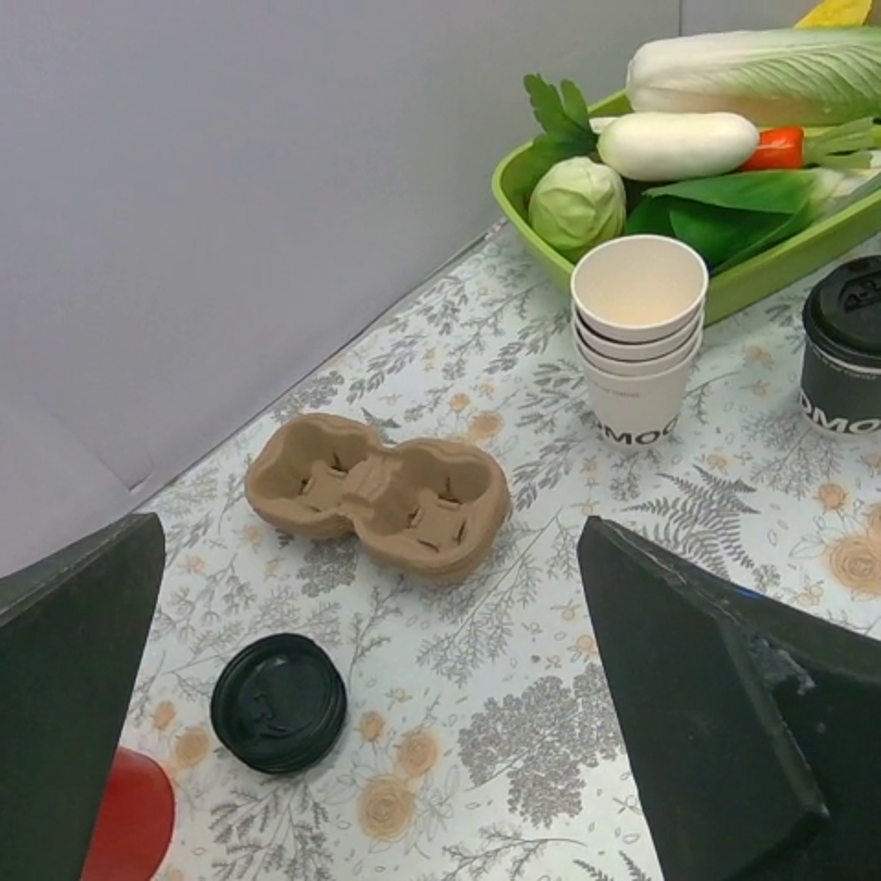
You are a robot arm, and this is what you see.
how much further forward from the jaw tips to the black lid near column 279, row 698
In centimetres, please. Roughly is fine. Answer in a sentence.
Only counting the approach direction, the black lid near column 279, row 698 is forward of the fingertip plane by 11 cm.
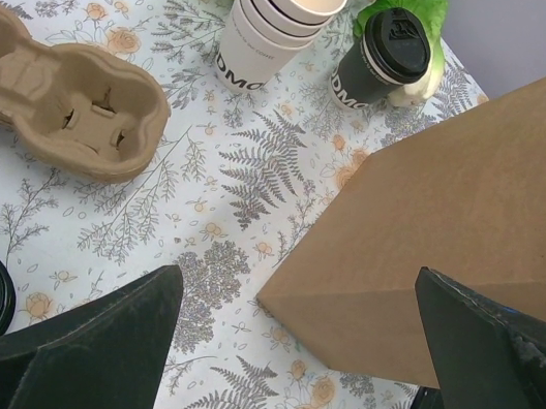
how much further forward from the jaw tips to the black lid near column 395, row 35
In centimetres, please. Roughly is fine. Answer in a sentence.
Only counting the approach direction, the black lid near column 395, row 35 is forward of the fingertip plane by 38 cm.
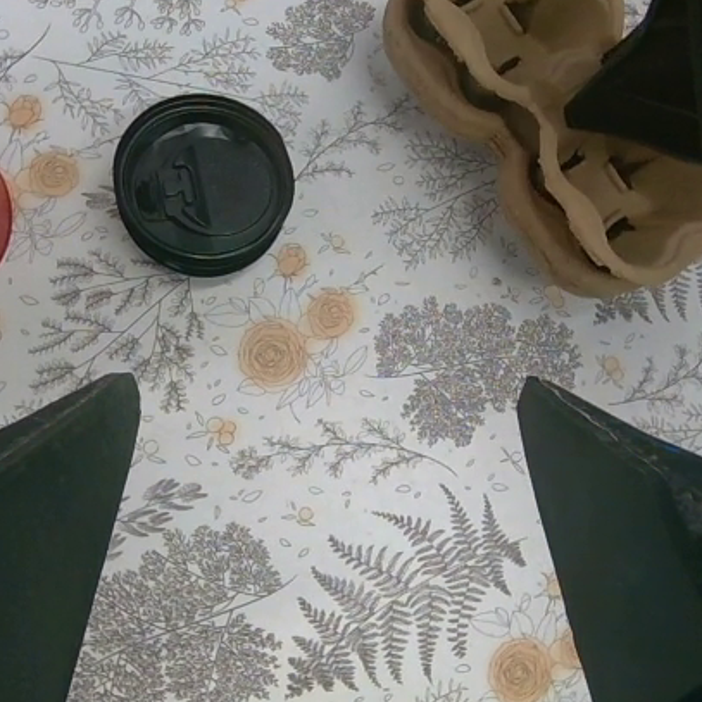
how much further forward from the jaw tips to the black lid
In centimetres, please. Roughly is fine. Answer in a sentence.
Only counting the approach direction, the black lid is forward of the fingertip plane by 20 cm.
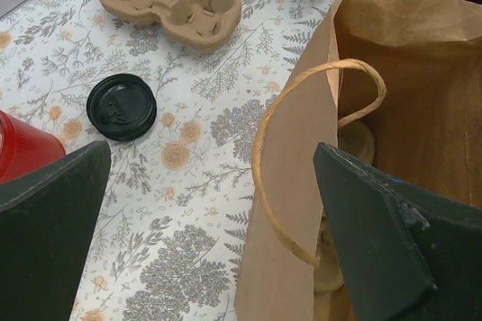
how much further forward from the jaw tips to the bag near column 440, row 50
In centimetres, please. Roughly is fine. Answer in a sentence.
Only counting the approach direction, the bag is forward of the fingertip plane by 12 cm.
